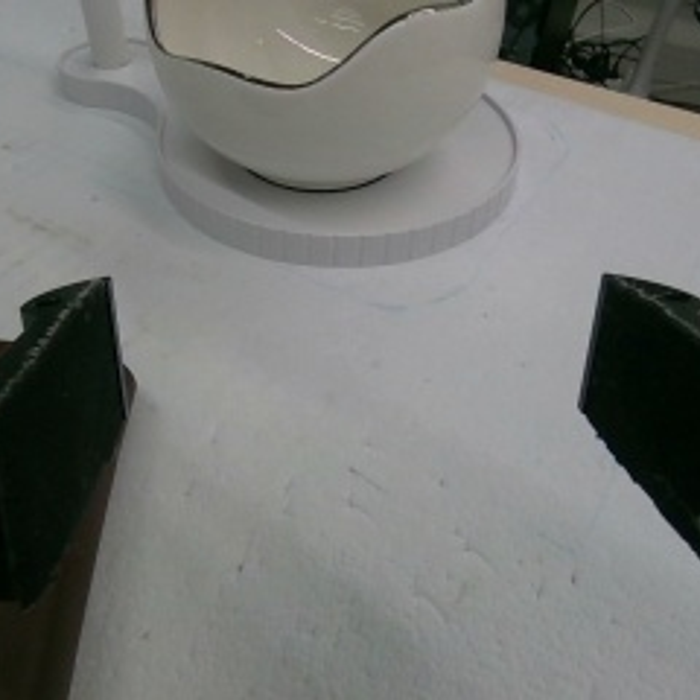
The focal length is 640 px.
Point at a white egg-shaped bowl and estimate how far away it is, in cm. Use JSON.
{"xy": [322, 86], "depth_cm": 20.0}
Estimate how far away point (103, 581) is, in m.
0.163
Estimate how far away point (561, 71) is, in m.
1.763
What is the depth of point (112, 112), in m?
0.335
